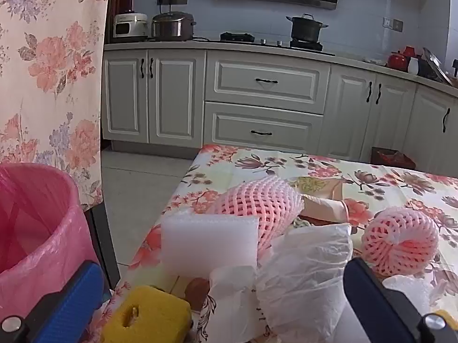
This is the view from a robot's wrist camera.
The actual length of the white foam block at pixel (200, 244) is close to 0.081 meters.
A gripper closing on the white foam block at pixel (200, 244) needs an opening of about 0.054 meters.
The range from the camera to the pink trash bag at pixel (1, 237) is 0.326 meters.
From the pink trash bag at pixel (1, 237) to the white foam block at pixel (200, 244) it is 0.317 meters.
